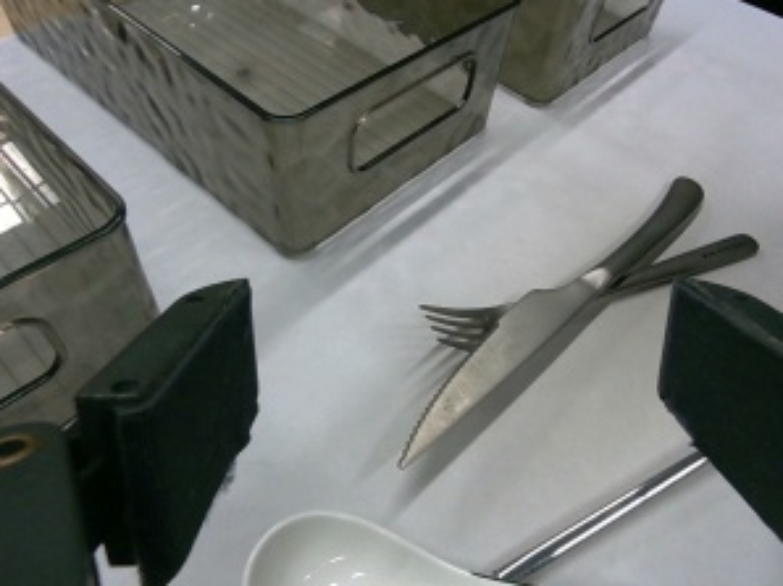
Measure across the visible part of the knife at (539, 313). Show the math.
True size ≈ 1.9 cm
Opposite edges: (526, 297), (556, 334)
Size in the image = √((556 − 526)² + (334 − 297)²) = 48 px
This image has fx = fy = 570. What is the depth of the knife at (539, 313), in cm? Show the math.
Distance from the camera = focal length × true size / size in the image = 570 × 1.9 / 48 = 22.6 cm
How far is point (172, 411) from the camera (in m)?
0.067
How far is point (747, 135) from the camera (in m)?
0.352
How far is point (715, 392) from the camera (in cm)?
8.4
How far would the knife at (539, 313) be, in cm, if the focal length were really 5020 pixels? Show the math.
Distance from the camera = focal length × true size / size in the image = 5020 × 1.9 / 48 = 198.7 cm
